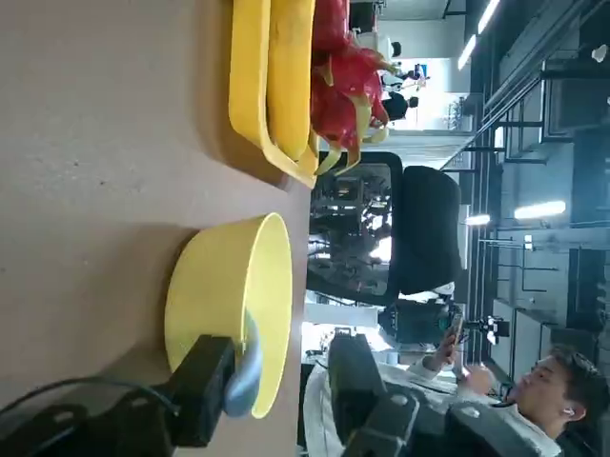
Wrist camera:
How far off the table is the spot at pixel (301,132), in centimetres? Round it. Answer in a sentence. Its height is 4 cm.
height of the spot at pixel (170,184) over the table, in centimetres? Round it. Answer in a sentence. It's 0 cm up.
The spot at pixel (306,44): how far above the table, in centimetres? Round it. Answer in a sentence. Its height is 5 cm.
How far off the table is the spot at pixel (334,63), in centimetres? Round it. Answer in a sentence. Its height is 6 cm.
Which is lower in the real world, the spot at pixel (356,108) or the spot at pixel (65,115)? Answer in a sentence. The spot at pixel (65,115) is lower.
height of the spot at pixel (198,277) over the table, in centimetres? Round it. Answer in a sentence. It's 2 cm up.
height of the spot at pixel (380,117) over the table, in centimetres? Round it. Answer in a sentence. It's 11 cm up.
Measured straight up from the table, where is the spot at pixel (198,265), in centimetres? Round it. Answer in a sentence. It's 2 cm up.
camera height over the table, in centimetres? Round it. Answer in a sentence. The camera is at 10 cm.
